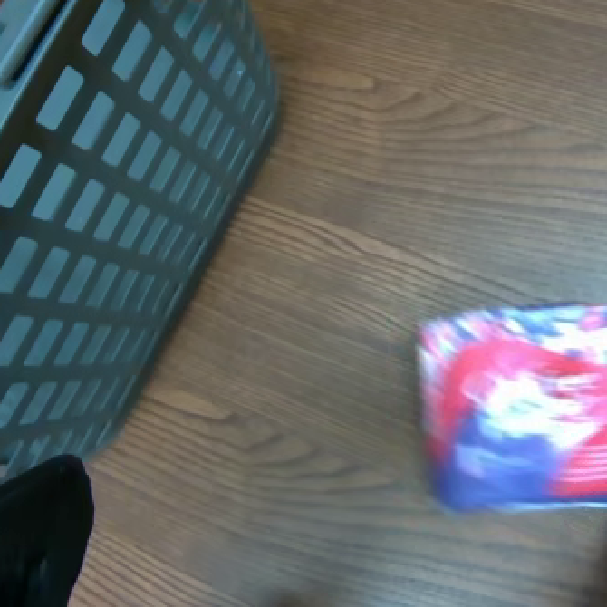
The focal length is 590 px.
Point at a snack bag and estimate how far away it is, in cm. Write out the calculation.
Position in the image: (537, 444)
Edges: (527, 309), (538, 506)
Span in pixels = √((538 - 527)² + (506 - 309)²) = 197 px
Real span ≈ 12.0 cm
Depth = focal length × real span / span in pixels = 590 × 12.0 / 197 = 35.9 cm
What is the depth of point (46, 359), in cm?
30.8
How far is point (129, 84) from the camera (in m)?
0.273
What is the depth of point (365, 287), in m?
0.447
